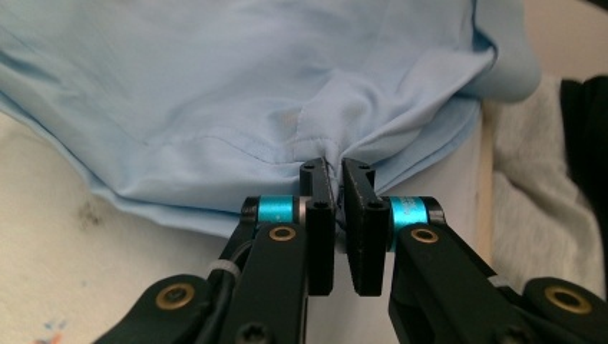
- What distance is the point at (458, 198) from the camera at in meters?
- About 0.159 m from the camera.
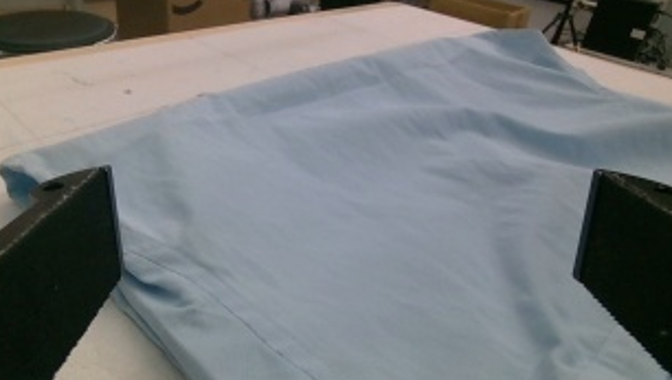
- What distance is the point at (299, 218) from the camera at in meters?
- About 0.246 m from the camera.
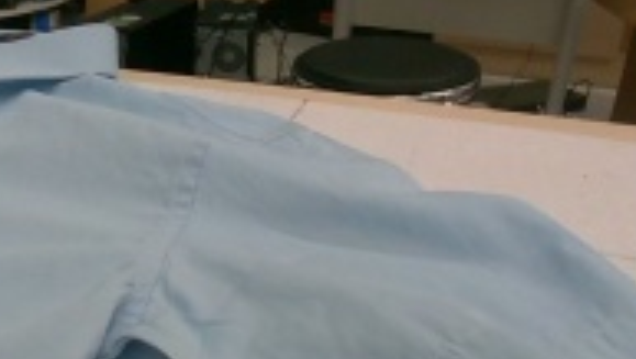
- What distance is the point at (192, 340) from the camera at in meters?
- About 0.228 m from the camera.
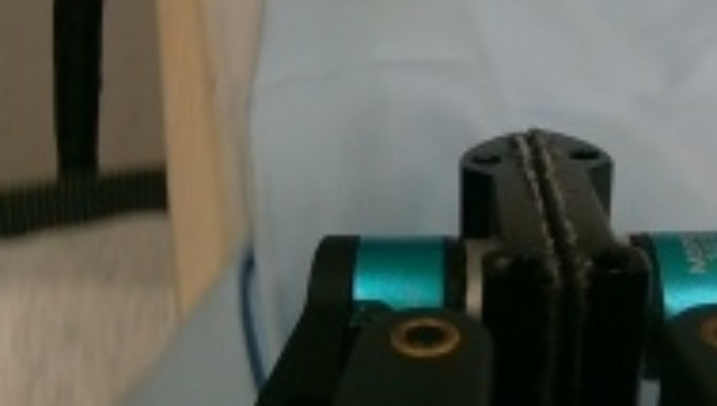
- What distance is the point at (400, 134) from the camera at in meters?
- About 0.167 m from the camera.
